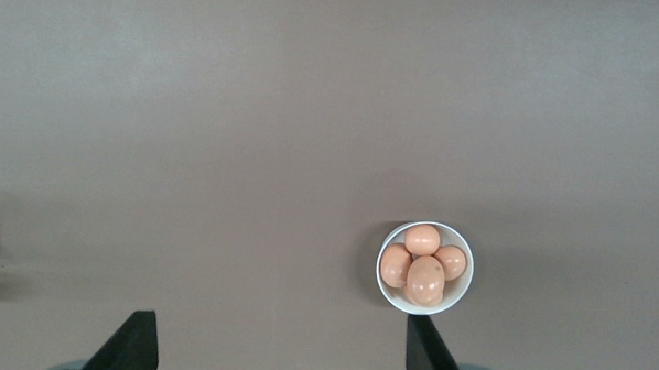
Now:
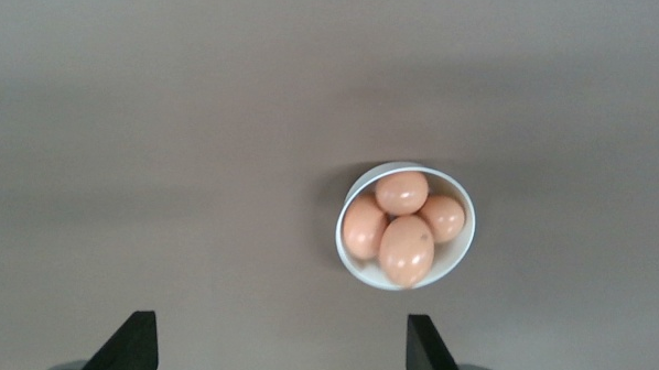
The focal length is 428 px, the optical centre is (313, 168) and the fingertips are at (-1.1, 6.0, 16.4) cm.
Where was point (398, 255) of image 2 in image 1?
[419, 281]
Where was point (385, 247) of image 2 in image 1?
[410, 277]
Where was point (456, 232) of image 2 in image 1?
[460, 272]
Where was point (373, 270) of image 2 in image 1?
[400, 299]
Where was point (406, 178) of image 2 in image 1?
[425, 229]
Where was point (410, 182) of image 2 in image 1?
[428, 231]
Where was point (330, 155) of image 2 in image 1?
[372, 214]
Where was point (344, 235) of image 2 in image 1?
[381, 269]
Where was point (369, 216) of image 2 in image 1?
[399, 256]
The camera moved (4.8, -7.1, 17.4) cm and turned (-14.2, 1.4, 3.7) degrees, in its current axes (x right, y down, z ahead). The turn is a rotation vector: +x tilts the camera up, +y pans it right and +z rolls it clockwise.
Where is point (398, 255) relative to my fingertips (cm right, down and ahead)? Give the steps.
Match in image 1: (419, 281)
Lens distortion: small
Corrected for the turn = (419, 281) rotated by (14.2, -1.4, -3.7) degrees = (408, 166)
Disparity in y = 166 − 255 = -89 px
Pixels from centre = 166 − 168 = -2 px
Depth = (focal length × move down − pixels from centre × move ahead) ÷ disparity = (428 × (-7.1) − (-2) × 17.4) ÷ (-89) = (-3038.8 − (-34.8)) ÷ (-89) = -3004 ÷ (-89) = 33.8 cm
Right of the camera = (x − centre x) × depth ÷ focal length = (398 − 313) × 33.8 ÷ 428 = 6.7 cm
Down from the camera = (y − centre y) × depth ÷ focal length = (255 − 168) × 33.8 ÷ 428 = 6.9 cm
From the fingertips = (right, down, depth) − fingertips = (6.7, 6.9, 33.8) − (-1.1, 6.0, 16.4) = (7.8, 0.9, 17.4) cm
Between the fingers? no
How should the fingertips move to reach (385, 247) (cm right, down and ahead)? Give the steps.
Match in image 1: (410, 277)
Lens distortion: small
Corrected for the turn = (410, 277) rotated by (14.2, -1.4, -3.7) degrees = (400, 163)
Disparity in y = 163 − 247 = -84 px
Pixels from centre = 163 − 168 = -5 px
Depth = (focal length × move down − pixels from centre × move ahead) ÷ disparity = (428 × (-7.1) − (-5) × 17.4) ÷ (-84) = (-3038.8 − (-87)) ÷ (-84) = -2951.8 ÷ (-84) = 35.1 cm
Right of the camera = (x − centre x) × depth ÷ focal length = (385 − 313) × 35.1 ÷ 428 = 5.9 cm
Down from the camera = (y − centre y) × depth ÷ focal length = (247 − 168) × 35.1 ÷ 428 = 6.5 cm
From the fingertips = (right, down, depth) − fingertips = (5.9, 6.5, 35.1) − (-1.1, 6.0, 16.4) = (7.0, 0.5, 18.7) cm
Between the fingers? no
